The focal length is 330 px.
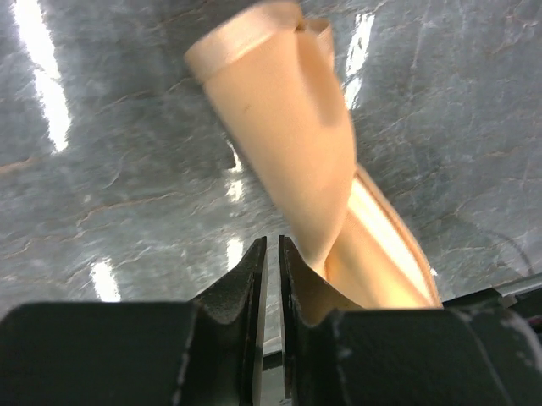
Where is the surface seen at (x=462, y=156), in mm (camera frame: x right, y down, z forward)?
(132, -34, 233)

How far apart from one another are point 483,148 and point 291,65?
17.8cm

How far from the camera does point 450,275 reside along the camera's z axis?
0.32 meters

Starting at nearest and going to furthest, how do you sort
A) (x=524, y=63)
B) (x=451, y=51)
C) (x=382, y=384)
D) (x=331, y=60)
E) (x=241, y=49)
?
1. (x=382, y=384)
2. (x=241, y=49)
3. (x=331, y=60)
4. (x=451, y=51)
5. (x=524, y=63)

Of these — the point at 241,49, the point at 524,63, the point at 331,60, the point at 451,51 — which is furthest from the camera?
the point at 524,63

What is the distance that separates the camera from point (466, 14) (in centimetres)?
17.5

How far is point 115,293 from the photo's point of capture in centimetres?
18.7

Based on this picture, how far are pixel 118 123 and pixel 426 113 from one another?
171 millimetres

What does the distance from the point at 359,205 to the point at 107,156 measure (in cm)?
12.1

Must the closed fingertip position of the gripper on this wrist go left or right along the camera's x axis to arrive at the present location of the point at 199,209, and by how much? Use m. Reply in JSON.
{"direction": "left", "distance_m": 0.039}

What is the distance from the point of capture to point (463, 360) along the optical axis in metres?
0.03

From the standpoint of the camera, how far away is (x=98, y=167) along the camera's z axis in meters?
0.15

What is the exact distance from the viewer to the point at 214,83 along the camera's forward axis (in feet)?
0.44

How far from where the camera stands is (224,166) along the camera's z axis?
0.559ft

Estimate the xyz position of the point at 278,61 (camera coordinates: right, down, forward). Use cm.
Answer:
(0.1, -5.6, 13.0)

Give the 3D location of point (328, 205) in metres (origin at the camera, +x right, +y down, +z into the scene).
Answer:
(0.025, 0.001, 0.158)

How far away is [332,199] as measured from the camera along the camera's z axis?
0.518 ft

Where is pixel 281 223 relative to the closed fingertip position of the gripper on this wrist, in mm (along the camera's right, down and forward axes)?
(5, -7, 55)

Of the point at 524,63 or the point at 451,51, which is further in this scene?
the point at 524,63

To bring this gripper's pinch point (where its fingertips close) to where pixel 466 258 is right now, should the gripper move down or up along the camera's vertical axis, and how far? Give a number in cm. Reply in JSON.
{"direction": "down", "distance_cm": 3.2}

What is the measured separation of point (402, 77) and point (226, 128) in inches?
4.00

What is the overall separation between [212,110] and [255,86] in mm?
30

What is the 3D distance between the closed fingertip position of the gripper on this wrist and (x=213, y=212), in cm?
4.9

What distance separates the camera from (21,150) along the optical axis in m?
0.13

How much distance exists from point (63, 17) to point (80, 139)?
0.05m

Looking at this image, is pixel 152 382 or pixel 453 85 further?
pixel 453 85

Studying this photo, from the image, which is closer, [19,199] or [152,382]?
[152,382]
